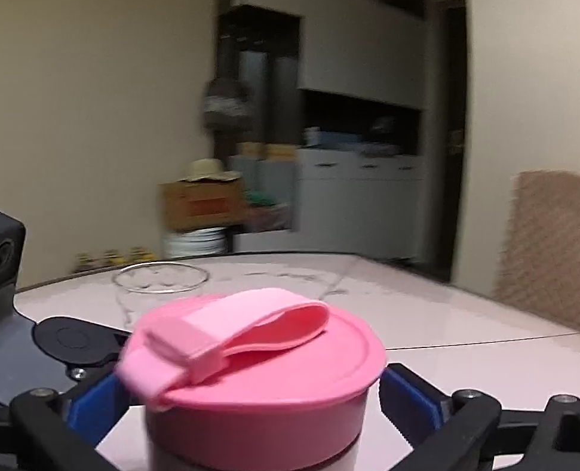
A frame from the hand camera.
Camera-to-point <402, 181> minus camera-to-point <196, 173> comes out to 0.6 metres.
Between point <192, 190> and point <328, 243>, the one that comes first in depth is point <192, 190>.
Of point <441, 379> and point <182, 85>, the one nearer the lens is point <441, 379>.
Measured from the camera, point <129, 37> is 2.1 metres away.
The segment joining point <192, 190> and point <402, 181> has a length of 1.5 metres.
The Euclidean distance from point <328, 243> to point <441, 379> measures 2.3 metres.
